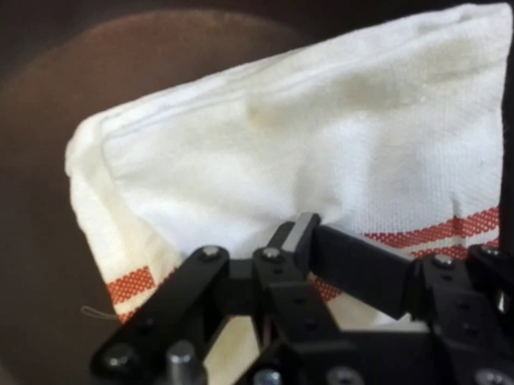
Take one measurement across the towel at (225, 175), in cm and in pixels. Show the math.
Actual size: about 16.8 cm
Opposite edges: (72, 205), (502, 123)
Apparent size = sqrt((502 - 72)^2 + (205 - 123)^2) = 438 px
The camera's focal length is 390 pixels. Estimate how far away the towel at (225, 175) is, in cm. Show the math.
Distance from the camera = focal length * actual size / apparent size = 390 * 16.8 / 438 = 15.0 cm
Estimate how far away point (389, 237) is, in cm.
15.3
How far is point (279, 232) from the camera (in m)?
0.143
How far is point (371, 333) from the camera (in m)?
0.091
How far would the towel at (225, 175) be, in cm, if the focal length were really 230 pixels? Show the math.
Distance from the camera = focal length * actual size / apparent size = 230 * 16.8 / 438 = 8.8 cm
